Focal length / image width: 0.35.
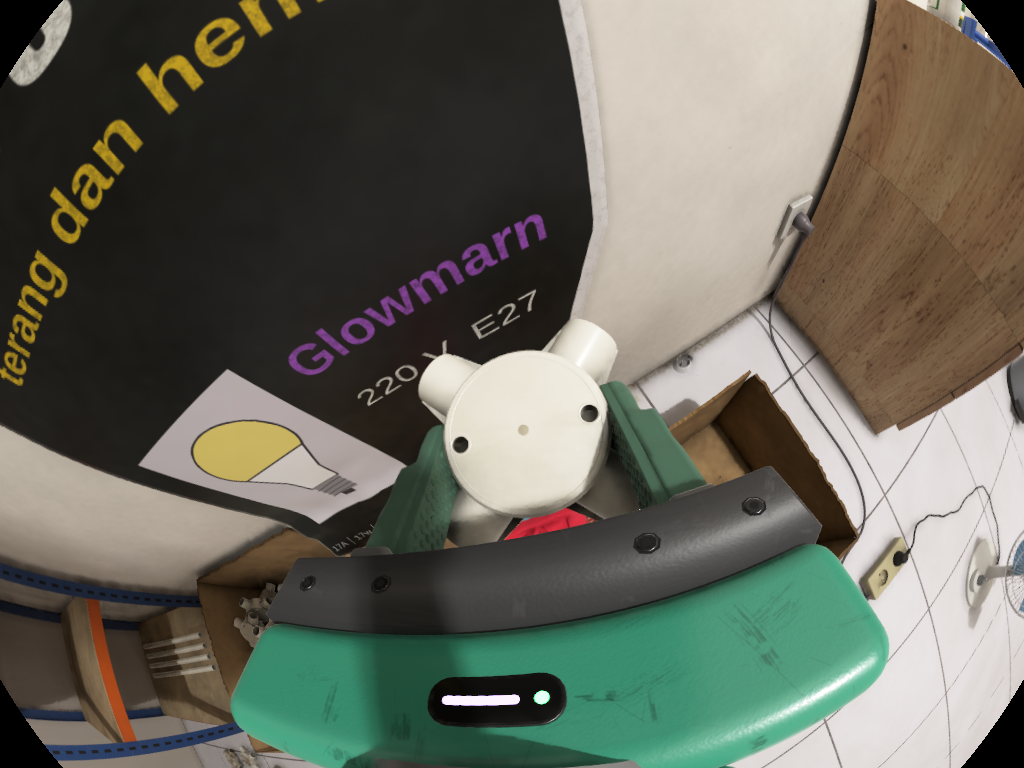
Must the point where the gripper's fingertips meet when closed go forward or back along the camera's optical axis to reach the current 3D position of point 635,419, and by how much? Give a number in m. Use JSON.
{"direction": "back", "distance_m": 0.041}

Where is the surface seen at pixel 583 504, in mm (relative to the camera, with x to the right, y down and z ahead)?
(27, 46, 128)

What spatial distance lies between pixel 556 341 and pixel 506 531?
0.080 m

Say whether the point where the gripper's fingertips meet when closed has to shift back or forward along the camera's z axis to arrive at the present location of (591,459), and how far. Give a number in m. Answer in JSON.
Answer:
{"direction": "back", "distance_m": 0.030}

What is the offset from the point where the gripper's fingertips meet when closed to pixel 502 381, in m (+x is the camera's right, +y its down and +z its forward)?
(-0.011, -0.018, -0.013)

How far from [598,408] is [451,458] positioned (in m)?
0.058

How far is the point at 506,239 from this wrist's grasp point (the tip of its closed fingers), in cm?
18.9

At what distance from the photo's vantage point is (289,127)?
134 millimetres

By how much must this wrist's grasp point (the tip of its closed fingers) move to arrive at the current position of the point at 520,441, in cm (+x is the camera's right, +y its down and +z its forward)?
(-0.4, 0.4, -2.2)

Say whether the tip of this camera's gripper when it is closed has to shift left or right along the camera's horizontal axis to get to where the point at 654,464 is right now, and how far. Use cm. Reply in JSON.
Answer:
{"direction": "right", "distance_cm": 3.1}

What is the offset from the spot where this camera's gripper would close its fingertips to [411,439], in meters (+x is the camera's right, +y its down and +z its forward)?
(-0.145, 0.059, 0.322)

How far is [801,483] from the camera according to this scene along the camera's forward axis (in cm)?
46.5

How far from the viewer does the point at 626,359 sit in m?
0.629

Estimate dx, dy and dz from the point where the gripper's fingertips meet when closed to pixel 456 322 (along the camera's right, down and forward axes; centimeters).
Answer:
(-6.1, -7.7, 18.5)

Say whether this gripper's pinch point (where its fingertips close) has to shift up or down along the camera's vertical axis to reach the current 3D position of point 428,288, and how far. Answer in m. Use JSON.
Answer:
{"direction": "up", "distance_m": 0.097}

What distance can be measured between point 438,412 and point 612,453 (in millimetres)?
77

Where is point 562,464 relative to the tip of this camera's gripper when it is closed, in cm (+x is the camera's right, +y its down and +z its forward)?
(1.1, 1.1, -2.8)

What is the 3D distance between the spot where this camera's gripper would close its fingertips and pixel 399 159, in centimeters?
17.9

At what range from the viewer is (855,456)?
1.785 ft

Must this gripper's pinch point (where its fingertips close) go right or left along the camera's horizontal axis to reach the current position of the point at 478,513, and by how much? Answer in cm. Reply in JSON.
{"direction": "left", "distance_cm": 2.0}
